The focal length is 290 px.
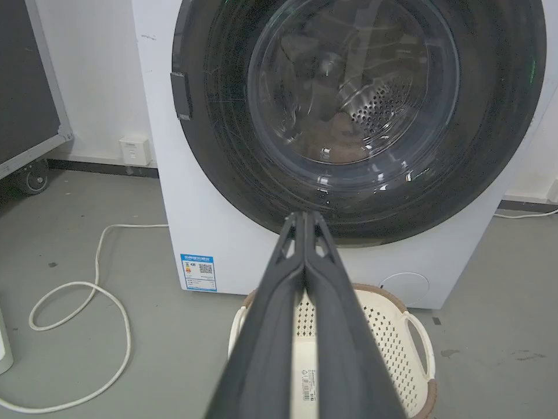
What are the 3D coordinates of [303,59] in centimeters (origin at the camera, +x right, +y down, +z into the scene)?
(3.5, -22.2, 41.1)

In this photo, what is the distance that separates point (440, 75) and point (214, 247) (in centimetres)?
50.2

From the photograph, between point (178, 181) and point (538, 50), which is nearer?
point (538, 50)

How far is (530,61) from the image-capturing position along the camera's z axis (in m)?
0.304

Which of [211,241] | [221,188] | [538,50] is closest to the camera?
[538,50]

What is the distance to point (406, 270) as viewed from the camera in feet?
1.903

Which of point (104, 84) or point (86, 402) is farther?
point (104, 84)

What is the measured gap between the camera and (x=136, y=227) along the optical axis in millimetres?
914

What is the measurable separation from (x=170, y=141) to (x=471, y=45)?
45.5 centimetres

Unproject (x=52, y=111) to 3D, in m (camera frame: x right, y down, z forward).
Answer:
(-0.776, -0.336, 1.014)

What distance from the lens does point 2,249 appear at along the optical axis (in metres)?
0.824

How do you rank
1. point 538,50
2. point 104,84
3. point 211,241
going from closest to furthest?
point 538,50 < point 211,241 < point 104,84

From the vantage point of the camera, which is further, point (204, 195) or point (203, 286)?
point (203, 286)

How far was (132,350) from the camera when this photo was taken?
1.945ft

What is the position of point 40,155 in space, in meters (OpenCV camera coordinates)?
(-0.789, -0.178, 0.988)

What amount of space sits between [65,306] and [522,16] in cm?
96.4

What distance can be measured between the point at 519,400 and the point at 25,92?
1.502m

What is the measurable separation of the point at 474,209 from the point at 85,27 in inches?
47.09

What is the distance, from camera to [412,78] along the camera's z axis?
40.2cm

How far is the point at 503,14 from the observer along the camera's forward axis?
0.961 feet

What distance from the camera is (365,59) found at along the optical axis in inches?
15.78

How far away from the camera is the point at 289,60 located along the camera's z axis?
16.22 inches

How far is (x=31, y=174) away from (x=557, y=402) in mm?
1581
